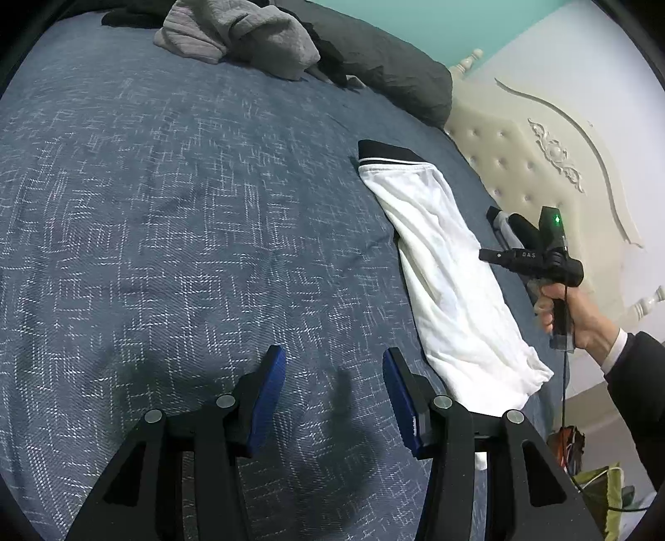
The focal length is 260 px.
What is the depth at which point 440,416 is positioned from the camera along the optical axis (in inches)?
3.00

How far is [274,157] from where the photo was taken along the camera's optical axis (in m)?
0.245

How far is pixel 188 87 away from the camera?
0.217 metres

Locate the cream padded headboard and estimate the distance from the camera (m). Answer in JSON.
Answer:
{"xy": [540, 167], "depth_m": 0.820}

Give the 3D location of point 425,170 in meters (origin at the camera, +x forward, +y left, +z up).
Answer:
(0.335, -0.135, 0.165)

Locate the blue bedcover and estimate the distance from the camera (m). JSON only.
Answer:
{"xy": [166, 207], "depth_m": 0.151}

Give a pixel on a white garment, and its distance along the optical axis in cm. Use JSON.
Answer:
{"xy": [449, 283], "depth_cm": 27.5}

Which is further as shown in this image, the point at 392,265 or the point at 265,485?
the point at 392,265

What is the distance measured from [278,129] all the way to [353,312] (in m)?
0.240

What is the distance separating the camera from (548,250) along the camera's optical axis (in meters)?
0.281

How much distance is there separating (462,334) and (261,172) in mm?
272

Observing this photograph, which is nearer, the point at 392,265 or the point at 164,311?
the point at 164,311

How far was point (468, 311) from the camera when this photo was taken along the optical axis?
272mm

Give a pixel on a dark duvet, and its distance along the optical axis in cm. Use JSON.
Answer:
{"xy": [385, 70], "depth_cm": 77.6}

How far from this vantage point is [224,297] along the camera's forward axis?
15.6cm

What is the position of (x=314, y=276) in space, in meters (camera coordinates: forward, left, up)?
(0.209, 0.015, 0.006)

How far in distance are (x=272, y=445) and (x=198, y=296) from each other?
0.101 m

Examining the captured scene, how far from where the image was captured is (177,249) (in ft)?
0.482

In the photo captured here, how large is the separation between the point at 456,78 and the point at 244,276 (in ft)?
5.666

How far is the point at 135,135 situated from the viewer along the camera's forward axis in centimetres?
14.9

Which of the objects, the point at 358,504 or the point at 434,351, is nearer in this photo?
the point at 358,504
